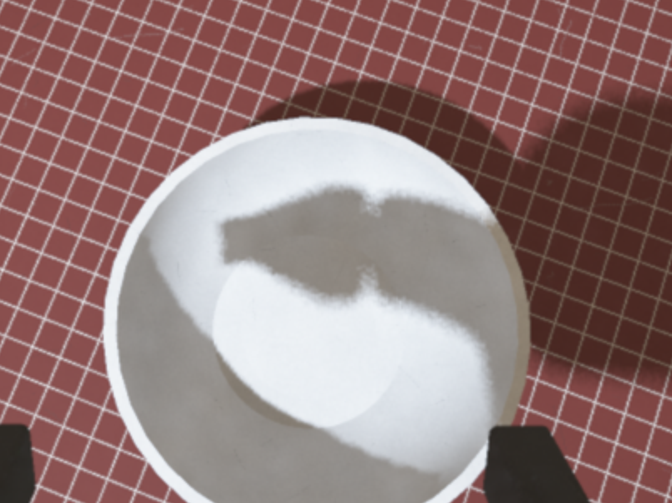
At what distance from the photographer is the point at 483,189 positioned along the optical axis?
0.831ft

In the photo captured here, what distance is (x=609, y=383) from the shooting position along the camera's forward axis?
248 millimetres

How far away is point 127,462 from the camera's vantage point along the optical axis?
23.3 centimetres

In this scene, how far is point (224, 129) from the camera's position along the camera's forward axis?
0.25 metres

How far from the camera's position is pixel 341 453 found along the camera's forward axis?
0.749 ft

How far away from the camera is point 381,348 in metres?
0.24

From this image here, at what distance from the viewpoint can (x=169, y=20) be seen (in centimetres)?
25.3

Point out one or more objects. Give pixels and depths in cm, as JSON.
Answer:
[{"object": "bowl", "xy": [316, 331], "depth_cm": 23.9}]

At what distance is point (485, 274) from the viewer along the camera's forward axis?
0.717ft
